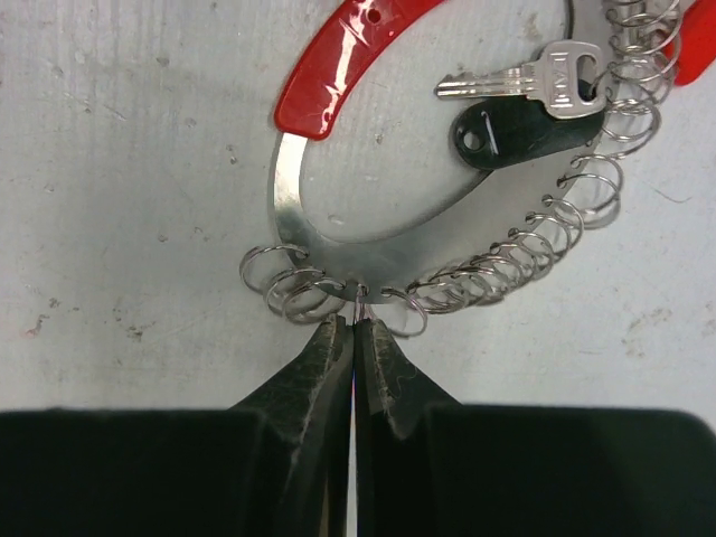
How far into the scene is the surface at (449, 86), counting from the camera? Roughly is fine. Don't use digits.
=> fifteen centimetres
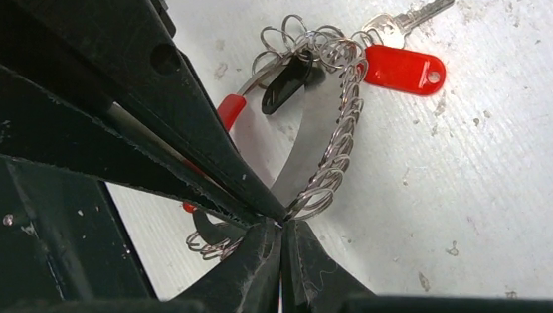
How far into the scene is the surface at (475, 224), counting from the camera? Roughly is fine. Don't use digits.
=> twenty-three centimetres
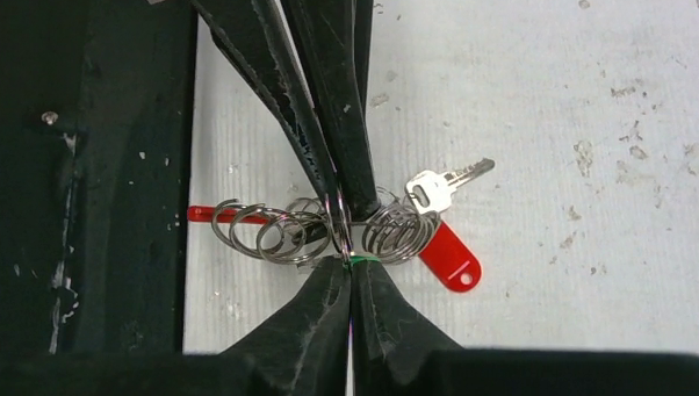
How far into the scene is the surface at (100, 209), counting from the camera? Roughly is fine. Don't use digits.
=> twenty-eight centimetres
